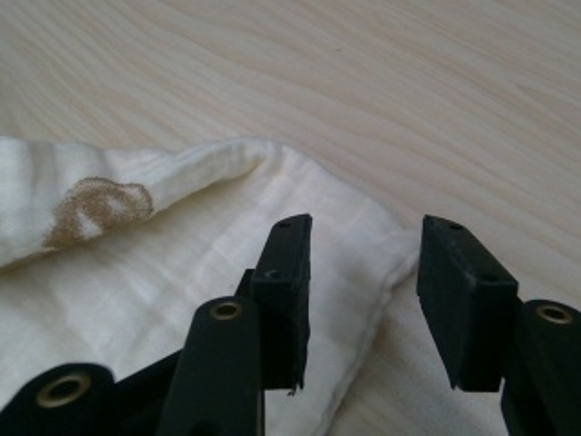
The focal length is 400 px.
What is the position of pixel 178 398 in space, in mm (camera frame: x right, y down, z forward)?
(-14, 23, 52)

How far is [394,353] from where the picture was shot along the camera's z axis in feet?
0.404

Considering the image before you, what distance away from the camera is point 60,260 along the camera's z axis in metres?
0.145

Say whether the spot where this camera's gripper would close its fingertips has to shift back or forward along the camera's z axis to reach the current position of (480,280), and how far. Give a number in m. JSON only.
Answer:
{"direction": "back", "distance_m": 0.045}

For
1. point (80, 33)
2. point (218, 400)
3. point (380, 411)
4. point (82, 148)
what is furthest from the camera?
point (80, 33)

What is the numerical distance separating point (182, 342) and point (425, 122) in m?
0.130

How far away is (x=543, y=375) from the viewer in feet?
0.172

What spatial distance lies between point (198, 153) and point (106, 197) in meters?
0.034

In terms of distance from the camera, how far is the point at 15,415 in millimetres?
53

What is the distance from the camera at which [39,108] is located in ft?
0.596

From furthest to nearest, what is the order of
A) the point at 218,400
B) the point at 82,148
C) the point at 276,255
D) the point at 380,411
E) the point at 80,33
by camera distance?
the point at 80,33
the point at 82,148
the point at 380,411
the point at 276,255
the point at 218,400

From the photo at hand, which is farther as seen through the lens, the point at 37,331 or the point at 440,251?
the point at 37,331

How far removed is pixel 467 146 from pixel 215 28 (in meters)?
0.137

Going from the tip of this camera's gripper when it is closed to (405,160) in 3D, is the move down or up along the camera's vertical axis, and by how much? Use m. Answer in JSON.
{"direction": "up", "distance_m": 0.030}

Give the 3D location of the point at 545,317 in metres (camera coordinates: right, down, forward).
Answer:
(0.043, 0.017, 0.062)

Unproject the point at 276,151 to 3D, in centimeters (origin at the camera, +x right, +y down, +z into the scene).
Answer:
(-0.5, -2.7, 16.2)

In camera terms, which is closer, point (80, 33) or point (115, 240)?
point (115, 240)

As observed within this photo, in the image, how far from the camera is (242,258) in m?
0.142

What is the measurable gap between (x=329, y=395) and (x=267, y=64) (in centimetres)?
14.7

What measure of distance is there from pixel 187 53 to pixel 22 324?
0.439 feet

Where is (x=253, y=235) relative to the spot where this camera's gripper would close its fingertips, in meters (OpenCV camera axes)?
(-0.032, 0.000, 0.035)

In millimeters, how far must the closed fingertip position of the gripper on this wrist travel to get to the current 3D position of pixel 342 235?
33

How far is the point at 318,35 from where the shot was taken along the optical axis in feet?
0.652

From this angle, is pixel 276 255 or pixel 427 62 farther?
pixel 427 62

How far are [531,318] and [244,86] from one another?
156mm

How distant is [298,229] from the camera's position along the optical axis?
0.294 feet

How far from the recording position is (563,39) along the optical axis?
7.60 inches
